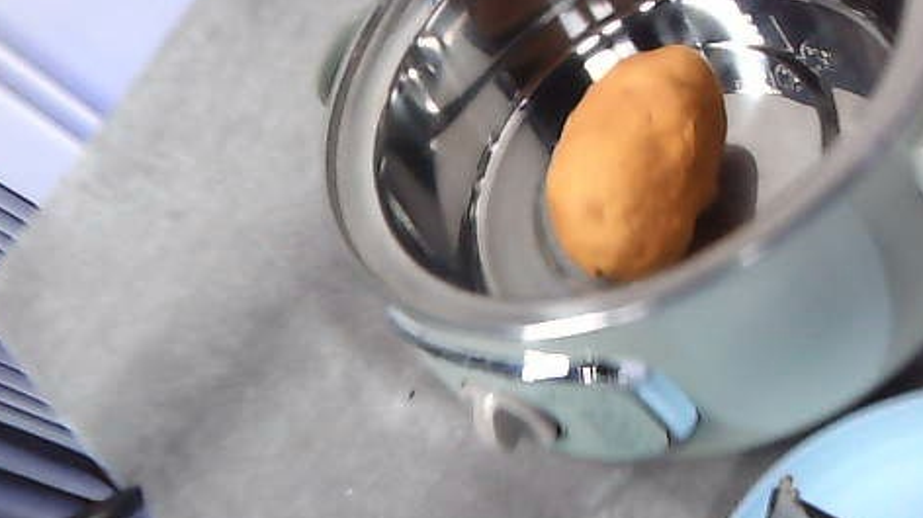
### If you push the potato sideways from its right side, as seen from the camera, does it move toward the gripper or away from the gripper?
toward the gripper

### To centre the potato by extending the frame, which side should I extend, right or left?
right

